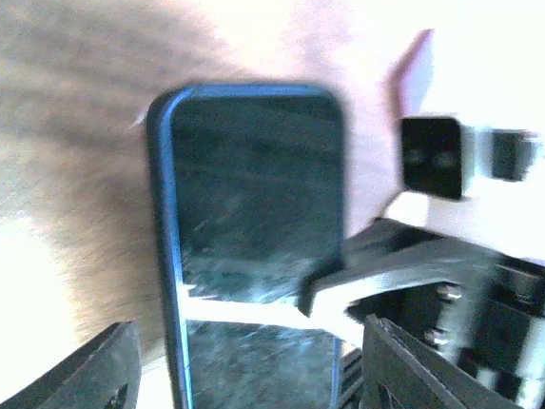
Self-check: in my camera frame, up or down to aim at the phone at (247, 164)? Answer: up
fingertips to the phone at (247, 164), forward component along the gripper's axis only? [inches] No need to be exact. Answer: 2
